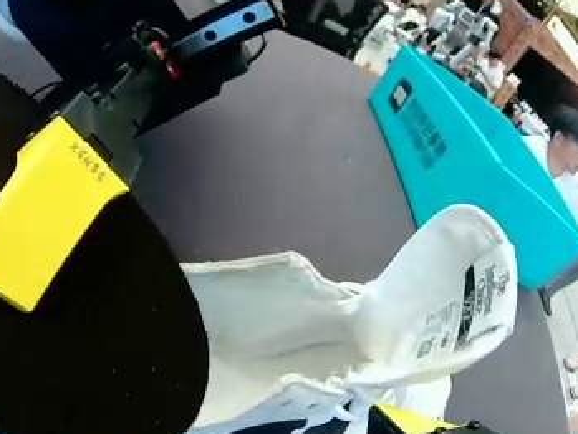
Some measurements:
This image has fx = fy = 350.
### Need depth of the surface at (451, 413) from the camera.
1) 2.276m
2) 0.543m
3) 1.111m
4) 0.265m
4

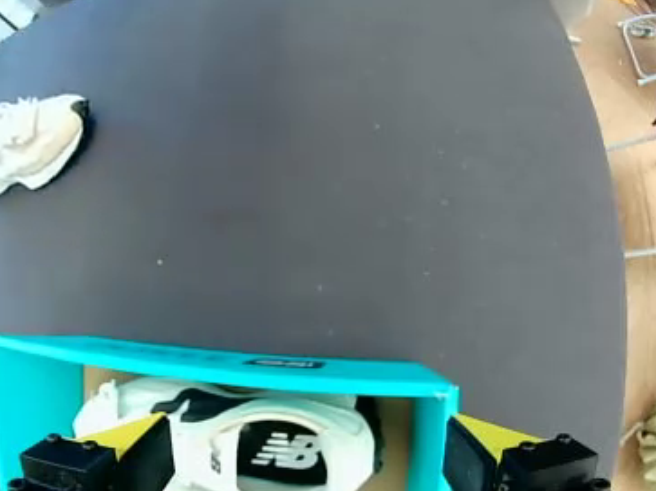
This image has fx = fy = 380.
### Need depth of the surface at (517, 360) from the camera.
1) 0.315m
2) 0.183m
1

